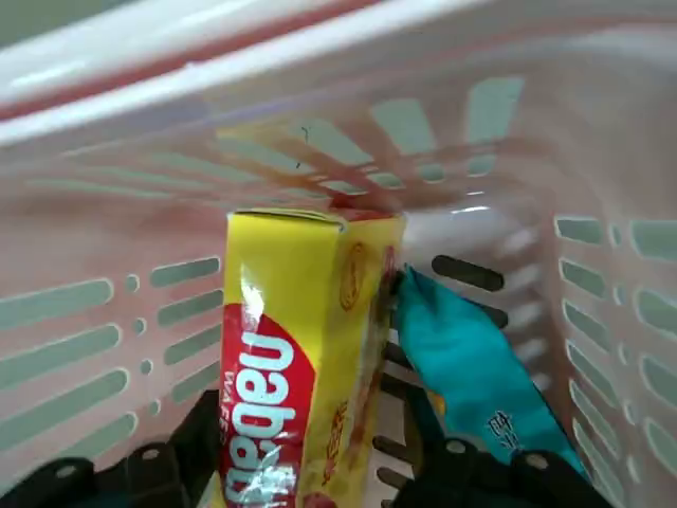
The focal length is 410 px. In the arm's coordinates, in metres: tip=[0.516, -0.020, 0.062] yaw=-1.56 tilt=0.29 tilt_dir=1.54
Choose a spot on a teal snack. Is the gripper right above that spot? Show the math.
Teal snack: at (465, 360)
Going straight down, the gripper lands at: (317, 399)
Gap right in the picture ~ 0.054 m
Gap up in the picture ~ 0.015 m
Picture right, in the arm's axes = (cos(yaw), sin(yaw)) = (cos(-1.56), sin(-1.56)) = (0.011, -1.000)
Picture up, in the arm's axes = (-sin(yaw), cos(yaw)) = (1.000, 0.011)
Move = gap right * picture right + gap up * picture up = 0.054 * (0.011, -1.000) + 0.015 * (1.000, 0.011) = (0.016, -0.054) m
Goal = tip + move = (0.516, -0.020) + (0.016, -0.054) = (0.532, -0.074) m
Distance to move = sqrt(0.016**2 + (-0.054)**2) = 0.056 m
Lined up (within 0.02 m)? 0.056 >= 0.02, so no
